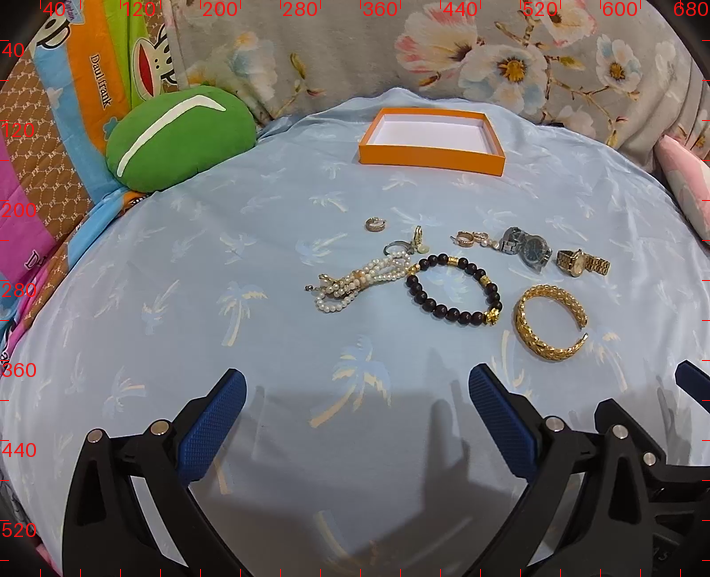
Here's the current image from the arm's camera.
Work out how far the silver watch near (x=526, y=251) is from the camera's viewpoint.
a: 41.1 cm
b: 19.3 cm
b: 19.3 cm
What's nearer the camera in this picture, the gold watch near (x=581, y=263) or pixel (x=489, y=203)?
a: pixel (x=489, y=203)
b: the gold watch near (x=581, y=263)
b: the gold watch near (x=581, y=263)
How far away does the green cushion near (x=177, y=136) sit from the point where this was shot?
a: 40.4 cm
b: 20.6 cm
a: 40.4 cm
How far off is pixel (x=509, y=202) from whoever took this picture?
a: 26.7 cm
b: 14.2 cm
a: 26.7 cm
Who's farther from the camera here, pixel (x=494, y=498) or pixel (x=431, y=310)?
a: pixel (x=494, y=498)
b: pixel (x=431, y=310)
b: pixel (x=431, y=310)
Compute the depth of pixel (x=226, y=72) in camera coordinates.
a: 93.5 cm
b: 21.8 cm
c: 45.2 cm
c: 45.2 cm
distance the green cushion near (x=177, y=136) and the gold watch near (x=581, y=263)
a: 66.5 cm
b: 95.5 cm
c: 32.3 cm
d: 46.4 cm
a: 66.5 cm
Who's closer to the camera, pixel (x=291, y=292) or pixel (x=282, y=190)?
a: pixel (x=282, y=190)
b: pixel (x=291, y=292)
b: pixel (x=291, y=292)
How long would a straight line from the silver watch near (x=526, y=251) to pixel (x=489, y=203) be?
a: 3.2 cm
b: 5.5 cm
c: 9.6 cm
c: 9.6 cm
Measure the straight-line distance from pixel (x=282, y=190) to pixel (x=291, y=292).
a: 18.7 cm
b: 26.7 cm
a: 18.7 cm
